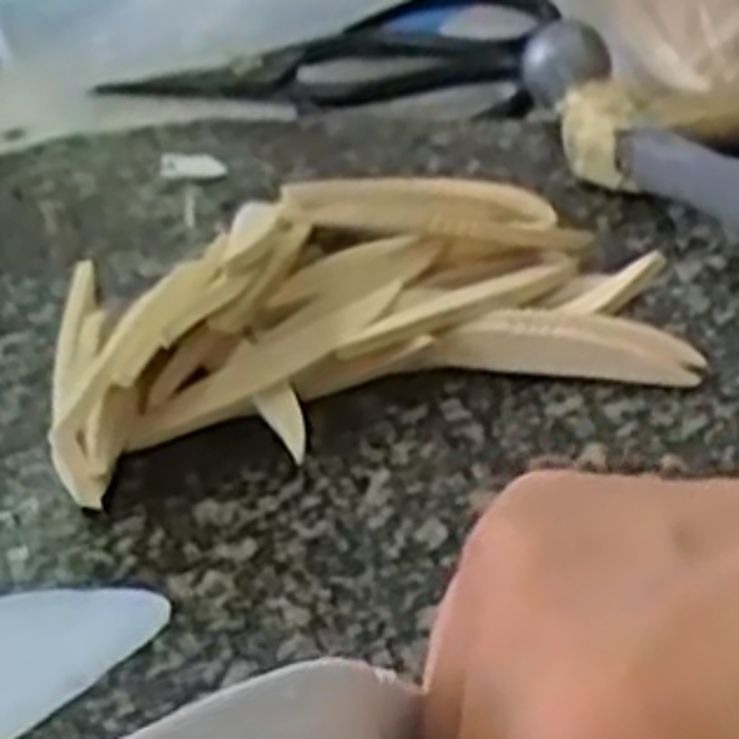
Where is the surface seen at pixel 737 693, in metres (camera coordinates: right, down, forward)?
(0.042, 0.037, 0.156)

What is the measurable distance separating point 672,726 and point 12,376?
26.8cm

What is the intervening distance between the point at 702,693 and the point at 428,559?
0.508 feet

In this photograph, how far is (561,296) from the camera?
14.55 inches

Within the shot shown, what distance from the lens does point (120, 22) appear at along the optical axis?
0.54 m

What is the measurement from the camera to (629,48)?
501 millimetres

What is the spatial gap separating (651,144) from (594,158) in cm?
1.9

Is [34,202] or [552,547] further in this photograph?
[34,202]

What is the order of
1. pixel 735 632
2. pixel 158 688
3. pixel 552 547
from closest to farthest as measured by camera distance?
pixel 735 632, pixel 552 547, pixel 158 688

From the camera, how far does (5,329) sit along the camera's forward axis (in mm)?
405

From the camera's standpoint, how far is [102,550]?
1.070 feet

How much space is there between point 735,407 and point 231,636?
134 mm

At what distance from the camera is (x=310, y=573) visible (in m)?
0.31

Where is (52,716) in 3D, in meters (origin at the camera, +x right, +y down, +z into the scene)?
(-0.064, 0.070, 0.285)

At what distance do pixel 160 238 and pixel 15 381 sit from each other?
0.252 feet

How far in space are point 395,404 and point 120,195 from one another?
15.5 cm

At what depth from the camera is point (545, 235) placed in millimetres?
384

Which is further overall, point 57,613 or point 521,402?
point 521,402

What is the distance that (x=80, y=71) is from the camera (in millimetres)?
537

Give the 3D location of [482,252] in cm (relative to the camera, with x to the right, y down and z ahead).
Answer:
(3.0, -3.1, 38.1)

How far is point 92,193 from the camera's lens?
467mm

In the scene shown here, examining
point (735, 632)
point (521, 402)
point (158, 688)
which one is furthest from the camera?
point (521, 402)

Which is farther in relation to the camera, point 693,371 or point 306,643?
point 693,371
